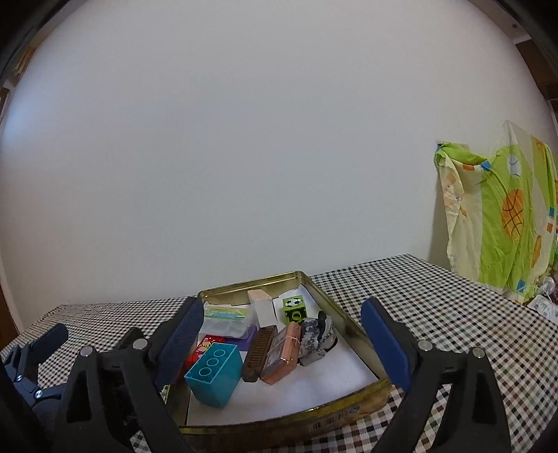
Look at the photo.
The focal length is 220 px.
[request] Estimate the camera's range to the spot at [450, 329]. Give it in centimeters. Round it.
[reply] Looks like 21 centimeters.
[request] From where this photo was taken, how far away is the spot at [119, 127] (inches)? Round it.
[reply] Estimated at 16 inches.
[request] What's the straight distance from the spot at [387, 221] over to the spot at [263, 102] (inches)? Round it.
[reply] Close to 17 inches.
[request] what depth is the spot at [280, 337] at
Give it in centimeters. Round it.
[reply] The camera is 25 centimeters from the spot at [280, 337].
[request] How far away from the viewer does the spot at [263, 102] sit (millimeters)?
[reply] Depth: 439 millimeters.
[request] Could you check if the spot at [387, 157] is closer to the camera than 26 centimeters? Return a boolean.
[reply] false
